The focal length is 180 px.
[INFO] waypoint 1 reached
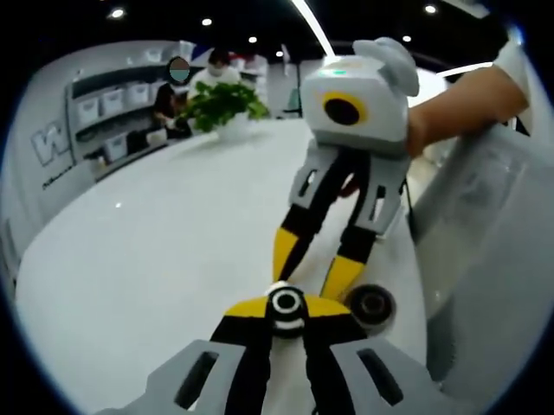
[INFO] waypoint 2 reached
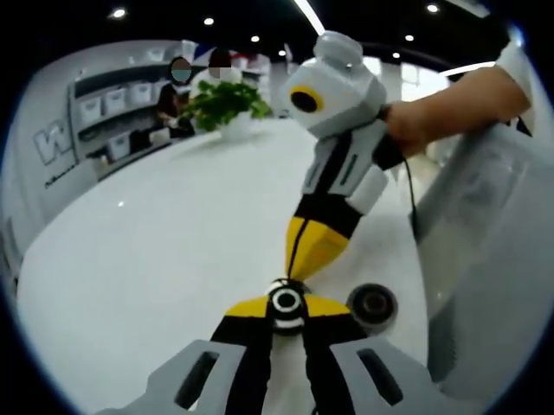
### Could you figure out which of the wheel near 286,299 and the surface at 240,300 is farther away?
The surface at 240,300.

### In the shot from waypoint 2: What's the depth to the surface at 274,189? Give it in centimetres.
Approx. 31.9 centimetres.

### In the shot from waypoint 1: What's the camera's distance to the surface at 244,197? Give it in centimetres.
Approx. 30.5 centimetres.

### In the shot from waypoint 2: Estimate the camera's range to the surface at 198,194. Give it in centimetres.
Approx. 32.7 centimetres.

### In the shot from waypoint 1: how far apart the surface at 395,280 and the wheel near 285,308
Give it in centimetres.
Approx. 11.2 centimetres.

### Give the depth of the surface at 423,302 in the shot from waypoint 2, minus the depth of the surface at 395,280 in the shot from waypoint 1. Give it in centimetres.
-3.1 centimetres.

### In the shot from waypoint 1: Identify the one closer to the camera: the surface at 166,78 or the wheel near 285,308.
The wheel near 285,308.

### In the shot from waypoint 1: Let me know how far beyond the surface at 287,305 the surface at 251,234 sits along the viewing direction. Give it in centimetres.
Approx. 10.0 centimetres.

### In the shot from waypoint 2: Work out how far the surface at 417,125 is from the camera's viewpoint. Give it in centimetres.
Approx. 12.1 centimetres.

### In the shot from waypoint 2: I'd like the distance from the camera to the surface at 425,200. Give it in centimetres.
Approx. 21.5 centimetres.

